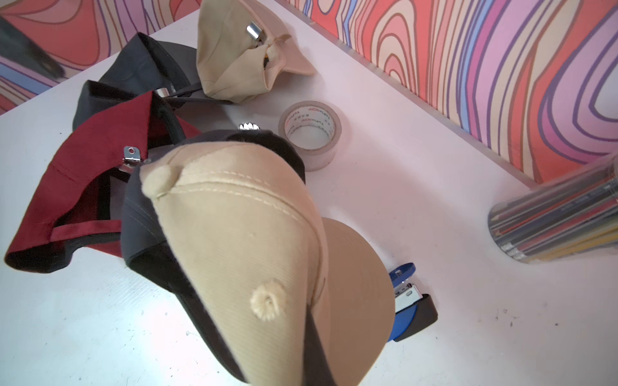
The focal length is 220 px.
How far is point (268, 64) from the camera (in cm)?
32.0
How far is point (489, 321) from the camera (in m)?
0.275
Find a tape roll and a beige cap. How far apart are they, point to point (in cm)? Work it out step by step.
Tape roll: at (310, 124), depth ≈ 39.0 cm
Beige cap: at (235, 75), depth ≈ 32.7 cm
Gap across the image ≈ 12.7 cm
Depth gap = 39.0 - 32.7 = 6.3 cm
Straight-line distance = √(gap across the image² + depth gap²) = √(12.7² + 6.3²) = 14.2 cm
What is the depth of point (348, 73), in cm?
44.1
